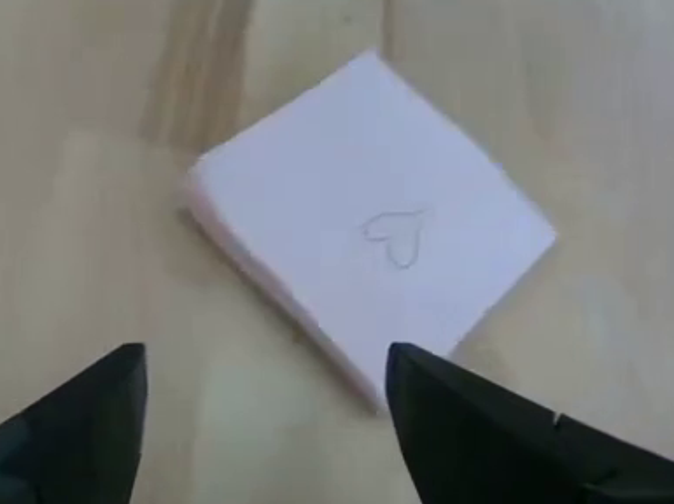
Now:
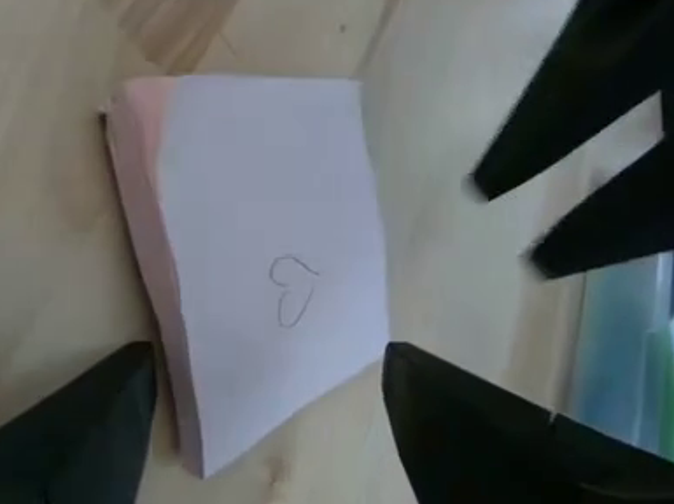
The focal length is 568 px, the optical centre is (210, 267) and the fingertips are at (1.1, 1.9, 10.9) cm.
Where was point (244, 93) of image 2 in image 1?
[273, 131]
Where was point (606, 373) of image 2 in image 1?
out of view
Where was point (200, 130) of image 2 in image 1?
[251, 178]
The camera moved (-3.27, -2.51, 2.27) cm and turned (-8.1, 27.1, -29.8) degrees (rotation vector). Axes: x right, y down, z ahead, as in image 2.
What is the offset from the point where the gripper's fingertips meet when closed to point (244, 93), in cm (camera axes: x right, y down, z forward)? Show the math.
Same point in image 1: (273, 131)
Lens distortion: small
Without the rotation = (273, 131) rotated by (8.1, -27.1, 29.8) degrees = (93, 21)
Disparity in x = 93 - 244 = -151 px
Pixels from centre = 93 - 210 = -117 px
Depth = (focal length × move right - pixels from centre × move ahead) / disparity = (568 × (-3.27) - (-117) × 2.27) / (-151) = (-1857.36 - (-265.59)) / (-151) = -1591.77 / (-151) = 10.5 cm
Right of the camera = (x - centre x) × depth / focal length = (244 - 210) × 10.5 / 568 = 0.6 cm
Down from the camera = (y - centre y) × depth / focal length = (93 - 267) × 10.5 / 568 = -3.2 cm
From the fingertips = (right, down, depth) - fingertips = (0.6, -3.2, 10.5) - (1.1, 1.9, 10.9) = (-0.5, -5.1, -0.4) cm
Between the fingers? no
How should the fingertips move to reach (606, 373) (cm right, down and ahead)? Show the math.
Same point in image 1: out of view, so can't triangulate
Depth ≈ 27.1 cm
Right of the camera ≈ 19.1 cm
Down from the camera ≈ 5.1 cm
From the fingertips = (right, down, depth) - fingertips = (19.1, 5.1, 27.1) - (1.1, 1.9, 10.9) = (18.0, 3.2, 16.2) cm
Between the fingers? no
